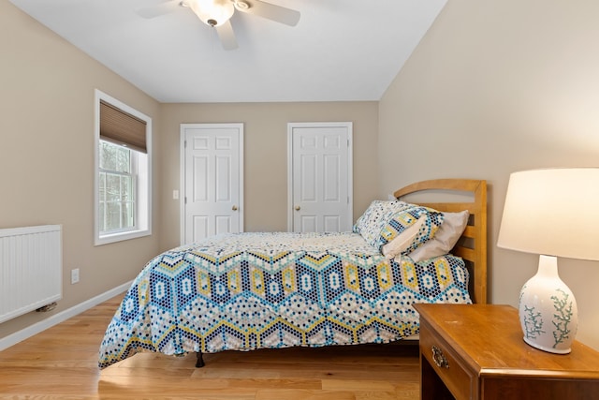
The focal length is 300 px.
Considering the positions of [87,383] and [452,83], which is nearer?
[87,383]

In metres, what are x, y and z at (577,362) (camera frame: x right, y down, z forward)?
(0.77, 0.45, 0.82)

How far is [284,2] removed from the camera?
2.04m

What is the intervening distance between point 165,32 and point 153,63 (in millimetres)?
629

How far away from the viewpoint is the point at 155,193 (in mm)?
3918

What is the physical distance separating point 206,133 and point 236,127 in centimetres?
42

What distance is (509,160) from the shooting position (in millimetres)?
1440

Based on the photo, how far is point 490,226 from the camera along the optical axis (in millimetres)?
1606

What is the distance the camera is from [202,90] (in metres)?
3.60

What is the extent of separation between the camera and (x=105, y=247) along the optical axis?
117 inches

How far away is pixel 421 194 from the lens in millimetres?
2490

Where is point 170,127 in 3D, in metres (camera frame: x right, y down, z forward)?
(-1.77, -0.99, 4.08)

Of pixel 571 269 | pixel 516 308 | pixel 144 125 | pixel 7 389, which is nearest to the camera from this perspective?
pixel 571 269

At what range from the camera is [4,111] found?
2.00m

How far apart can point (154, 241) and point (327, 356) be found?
115 inches

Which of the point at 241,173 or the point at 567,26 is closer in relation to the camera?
the point at 567,26

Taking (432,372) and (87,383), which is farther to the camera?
(87,383)

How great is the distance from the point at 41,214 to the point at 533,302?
302 cm

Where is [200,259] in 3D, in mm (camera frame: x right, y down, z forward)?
(-588, 357, 1765)

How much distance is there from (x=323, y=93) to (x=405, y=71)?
42.7 inches

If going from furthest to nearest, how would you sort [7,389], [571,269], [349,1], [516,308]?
[349,1]
[7,389]
[516,308]
[571,269]

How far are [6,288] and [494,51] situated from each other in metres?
3.26

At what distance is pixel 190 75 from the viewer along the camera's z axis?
10.5 feet
